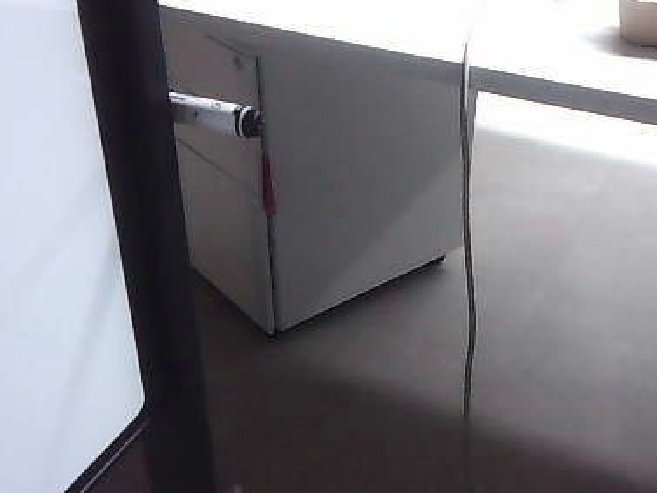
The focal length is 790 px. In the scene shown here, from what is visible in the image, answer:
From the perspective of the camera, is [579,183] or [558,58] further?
[579,183]

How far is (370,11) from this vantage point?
2.964 ft

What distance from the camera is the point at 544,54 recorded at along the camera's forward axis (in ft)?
2.60

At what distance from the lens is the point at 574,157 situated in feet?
7.36

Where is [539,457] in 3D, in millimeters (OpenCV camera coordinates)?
(350, 351, 1292)

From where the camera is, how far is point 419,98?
1532mm

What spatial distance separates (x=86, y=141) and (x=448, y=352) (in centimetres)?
123.4

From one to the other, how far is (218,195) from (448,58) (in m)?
0.80

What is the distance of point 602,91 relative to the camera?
28.22 inches

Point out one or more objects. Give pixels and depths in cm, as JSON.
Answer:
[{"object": "marker pen", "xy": [216, 114], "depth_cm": 40.5}]

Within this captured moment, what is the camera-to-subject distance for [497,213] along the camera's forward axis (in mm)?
1986

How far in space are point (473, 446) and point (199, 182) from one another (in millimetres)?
703

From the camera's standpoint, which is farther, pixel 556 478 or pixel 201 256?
pixel 201 256

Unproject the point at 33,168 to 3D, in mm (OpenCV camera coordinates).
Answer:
(-127, -34, 356)

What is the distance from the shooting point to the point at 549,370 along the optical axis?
147.5cm

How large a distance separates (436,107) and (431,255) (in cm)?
36.6

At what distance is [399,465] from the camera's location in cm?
129.3

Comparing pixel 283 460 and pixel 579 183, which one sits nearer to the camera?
pixel 283 460
